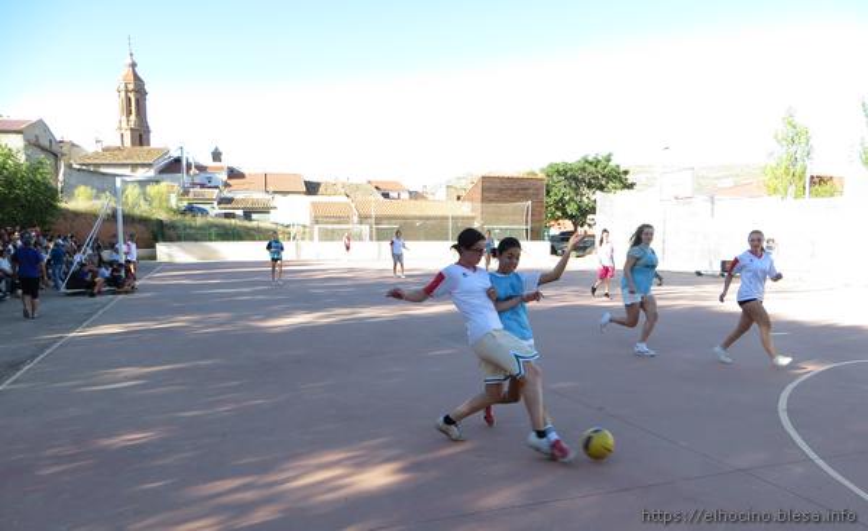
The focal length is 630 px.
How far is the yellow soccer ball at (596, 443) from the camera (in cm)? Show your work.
Endpoints: (581, 444), (614, 444)
Real size ≈ 23.4 cm
Size in pixels = 614 − 581 = 33 px
Distance = focal length × real size ÷ size in pixels = 630 × 23.4 ÷ 33 = 446.7 cm
